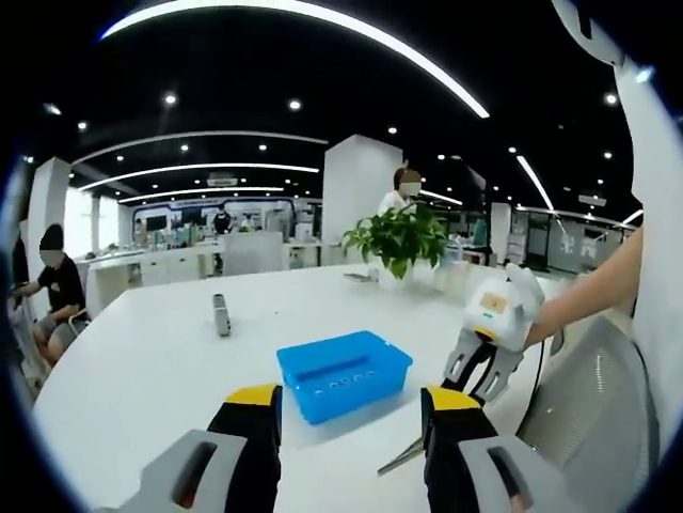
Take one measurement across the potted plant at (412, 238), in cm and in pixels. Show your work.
Physical size: about 31.7 cm
Edge pixels: (362, 256), (442, 228)
Size in pixels = sqrt((442 - 362)^2 + (256 - 228)^2) = 85 px
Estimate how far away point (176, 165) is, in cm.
313.8
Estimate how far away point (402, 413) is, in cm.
26.0
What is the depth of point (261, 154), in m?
3.741
